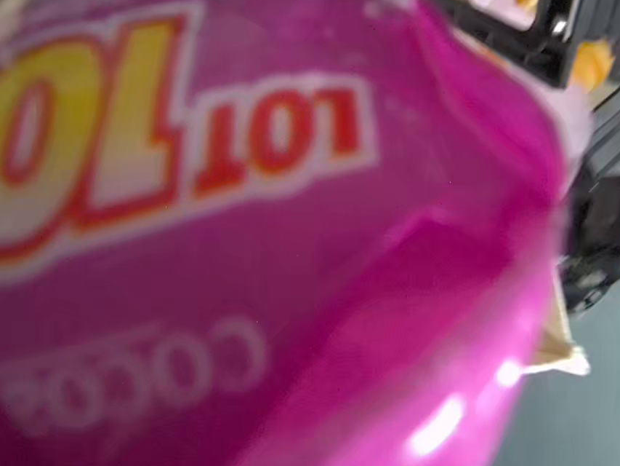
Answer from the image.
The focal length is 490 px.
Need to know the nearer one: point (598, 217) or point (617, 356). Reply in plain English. For point (598, 217) versus point (617, 356), closer to the camera is point (598, 217).
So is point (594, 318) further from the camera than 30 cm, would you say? yes
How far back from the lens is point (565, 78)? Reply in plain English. Seen from the camera, point (565, 78) lies at a depth of 17.2 cm.
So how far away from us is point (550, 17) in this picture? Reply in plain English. The distance from the camera to point (550, 17) is 16.6 cm.
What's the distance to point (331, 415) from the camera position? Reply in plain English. Seen from the camera, point (331, 415) lies at a depth of 5.7 cm.
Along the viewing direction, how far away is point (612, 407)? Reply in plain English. Point (612, 407) has a depth from the camera of 61.8 cm.
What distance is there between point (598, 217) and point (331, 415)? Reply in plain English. Between point (598, 217) and point (331, 415), the distance is 47.2 cm.
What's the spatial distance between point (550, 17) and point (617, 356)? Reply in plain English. The straight-line distance between point (550, 17) and point (617, 356) is 57.8 cm.
